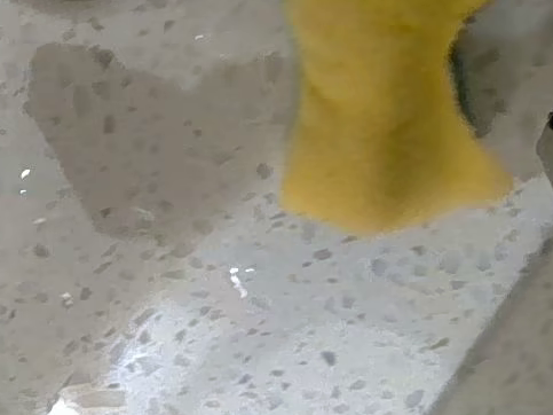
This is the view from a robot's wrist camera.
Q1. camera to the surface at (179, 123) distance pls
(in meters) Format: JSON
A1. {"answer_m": 0.154}

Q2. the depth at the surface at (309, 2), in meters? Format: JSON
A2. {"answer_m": 0.139}

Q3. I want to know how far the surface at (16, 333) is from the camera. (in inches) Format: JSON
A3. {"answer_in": 6.5}

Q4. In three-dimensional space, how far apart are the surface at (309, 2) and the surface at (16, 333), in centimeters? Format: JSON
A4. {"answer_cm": 9.7}

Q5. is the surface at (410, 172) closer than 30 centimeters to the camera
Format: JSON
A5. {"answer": true}

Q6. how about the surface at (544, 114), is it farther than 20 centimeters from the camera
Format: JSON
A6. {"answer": false}

